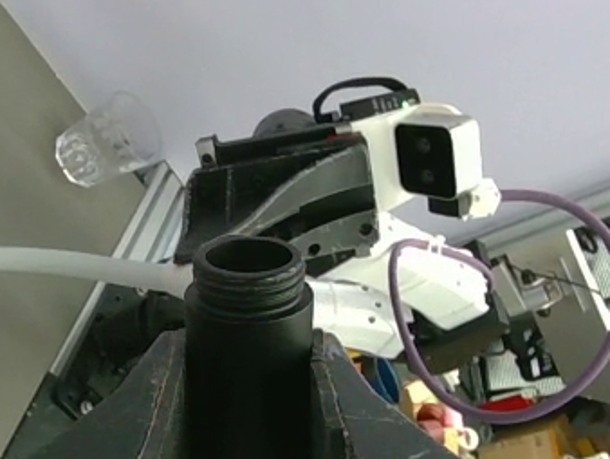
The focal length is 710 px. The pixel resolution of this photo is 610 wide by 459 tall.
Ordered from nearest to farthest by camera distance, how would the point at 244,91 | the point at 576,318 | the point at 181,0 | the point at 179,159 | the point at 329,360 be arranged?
the point at 329,360 < the point at 181,0 < the point at 244,91 < the point at 179,159 < the point at 576,318

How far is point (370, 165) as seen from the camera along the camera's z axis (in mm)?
414

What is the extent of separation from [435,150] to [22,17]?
58.5 cm

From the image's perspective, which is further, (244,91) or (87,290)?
(244,91)

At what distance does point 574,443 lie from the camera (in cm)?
439.7

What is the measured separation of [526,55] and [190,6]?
380 millimetres

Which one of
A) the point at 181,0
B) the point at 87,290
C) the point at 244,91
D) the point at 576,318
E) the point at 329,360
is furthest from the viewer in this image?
the point at 576,318

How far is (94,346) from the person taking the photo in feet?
2.214

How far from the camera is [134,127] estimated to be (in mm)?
761

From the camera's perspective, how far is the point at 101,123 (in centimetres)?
73.4

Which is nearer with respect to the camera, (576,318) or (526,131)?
(526,131)

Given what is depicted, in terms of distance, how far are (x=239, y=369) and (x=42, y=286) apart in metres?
0.592

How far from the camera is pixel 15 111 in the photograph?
71.9 cm

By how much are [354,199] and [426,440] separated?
0.316 meters

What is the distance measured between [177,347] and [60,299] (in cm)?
58.8

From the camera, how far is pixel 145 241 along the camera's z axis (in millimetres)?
841

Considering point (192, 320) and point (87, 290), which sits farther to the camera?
point (87, 290)

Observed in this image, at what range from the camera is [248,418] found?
4.84 inches

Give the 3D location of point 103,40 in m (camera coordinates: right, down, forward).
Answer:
(-0.241, -0.225, 0.834)

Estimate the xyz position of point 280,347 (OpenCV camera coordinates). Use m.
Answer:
(-0.004, 0.020, 0.121)

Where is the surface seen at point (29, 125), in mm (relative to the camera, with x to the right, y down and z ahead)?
(-292, -110, 729)

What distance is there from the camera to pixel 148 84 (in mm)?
865

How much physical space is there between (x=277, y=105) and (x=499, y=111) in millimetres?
262
